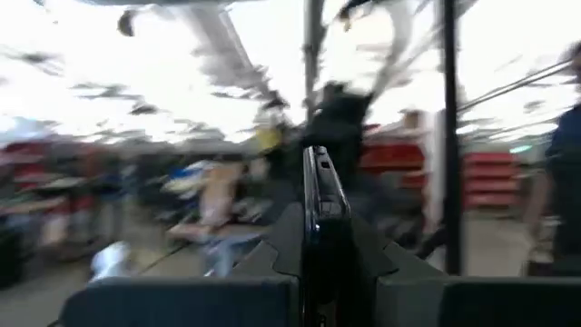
Which sits further from the lens, the point at (164, 271) or the point at (386, 272)?
It's the point at (164, 271).
Which sits further from the lens, the point at (243, 230) or the point at (146, 135)?
It's the point at (146, 135).
Which sits further from the lens, the point at (212, 261) or the point at (212, 188)?
It's the point at (212, 188).
distance from camera to the point at (445, 232)? No need to be exact.
It's about 0.6 meters away.
